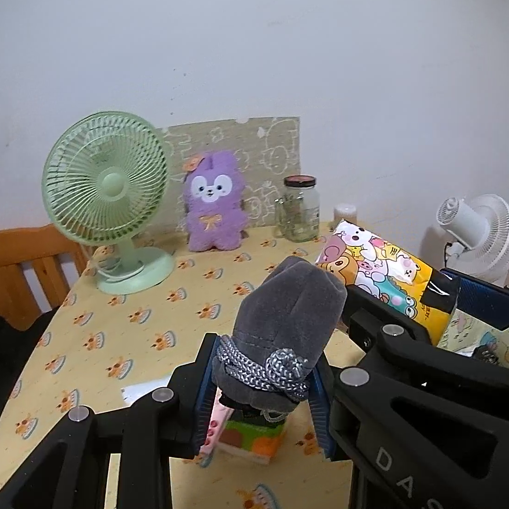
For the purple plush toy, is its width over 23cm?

no

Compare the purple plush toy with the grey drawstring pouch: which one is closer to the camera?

the grey drawstring pouch

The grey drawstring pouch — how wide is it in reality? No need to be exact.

3cm

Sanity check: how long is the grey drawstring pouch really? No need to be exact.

5cm

